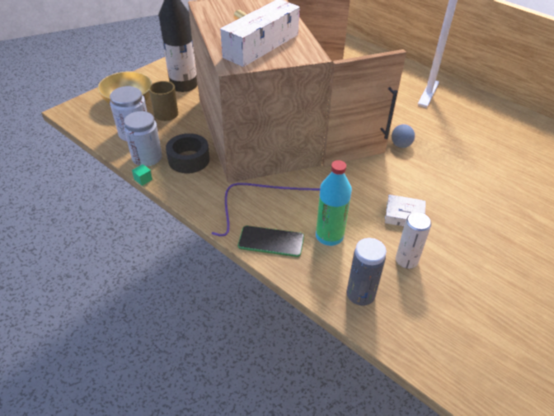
### is the jar at pixel (143, 138) behind the box at pixel (260, 32) depth-wise
Write 1 for yes and 0 for no.
1

### Find the depth of the surface at (287, 19). Answer in inches. Number only.
45.4

### How far are the box at pixel (260, 32) and the surface at (291, 27) from each other, in inches? Number only.
4.7

### How far is the surface at (146, 146) from me, looking through this camera, in inches? Number only.
50.7

### Identify the one closer to the camera: the surface at (282, 254) or the surface at (286, 339).
surface at (282, 254)

### Which one is less deep in the scene, the surface at (350, 274) or the surface at (291, 27)?
surface at (350, 274)

